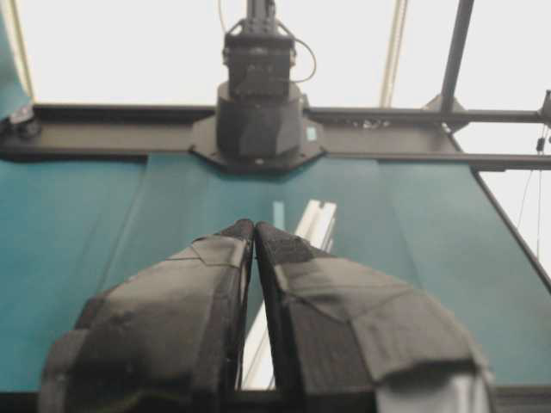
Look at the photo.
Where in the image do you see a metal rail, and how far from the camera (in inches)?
x=316, y=219, 24.4 inches
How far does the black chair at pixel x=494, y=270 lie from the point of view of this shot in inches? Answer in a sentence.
I can't see the black chair here.
